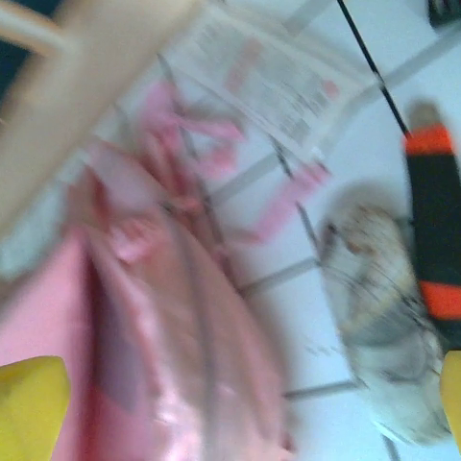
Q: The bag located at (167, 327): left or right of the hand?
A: left
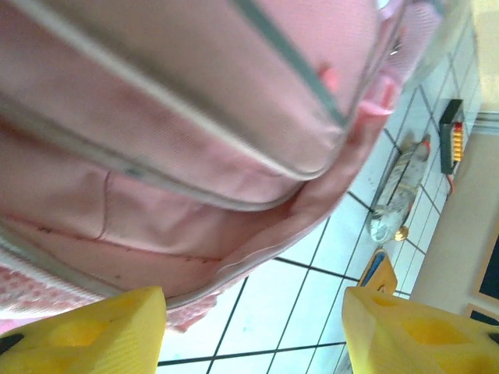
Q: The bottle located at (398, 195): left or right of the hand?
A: right
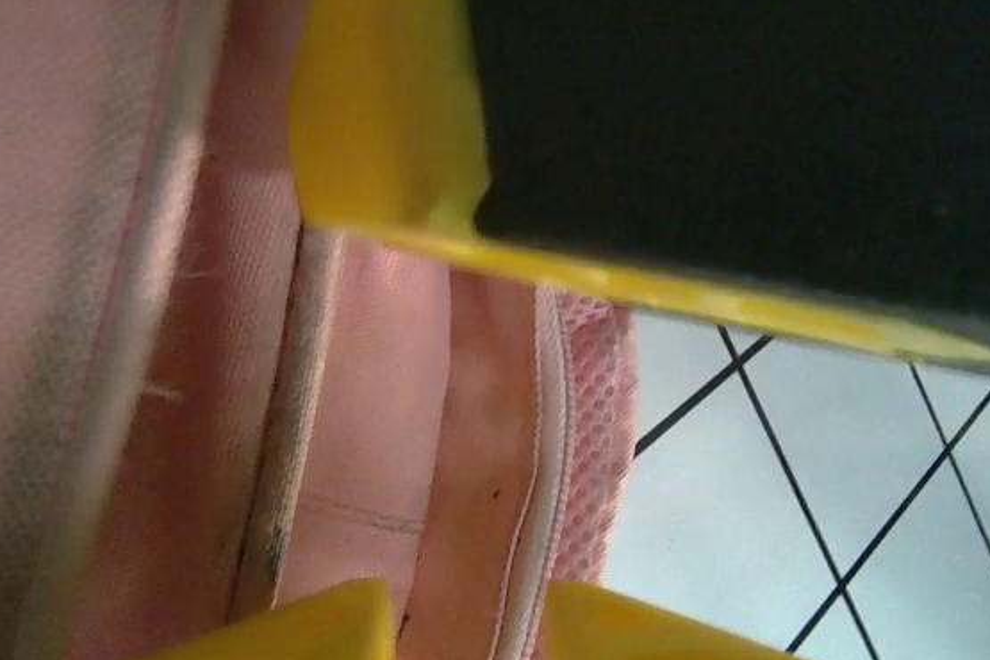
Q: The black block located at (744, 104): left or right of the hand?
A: right
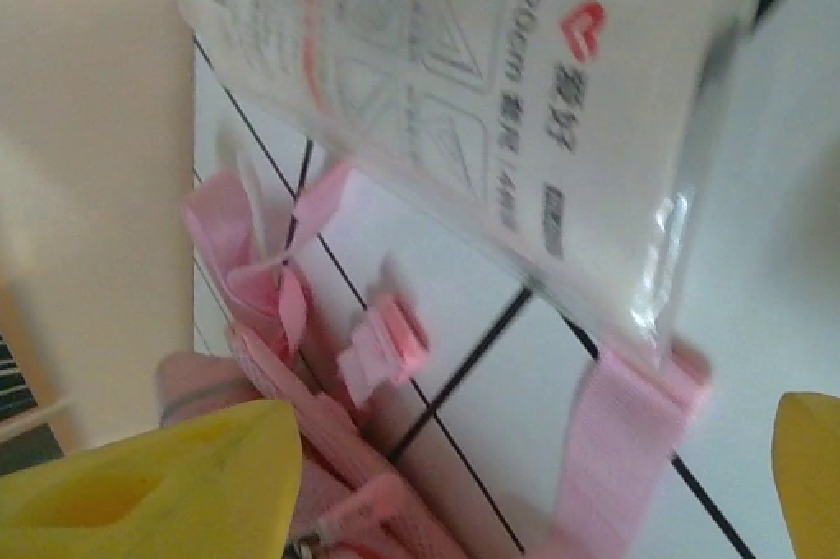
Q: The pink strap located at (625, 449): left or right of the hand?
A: right
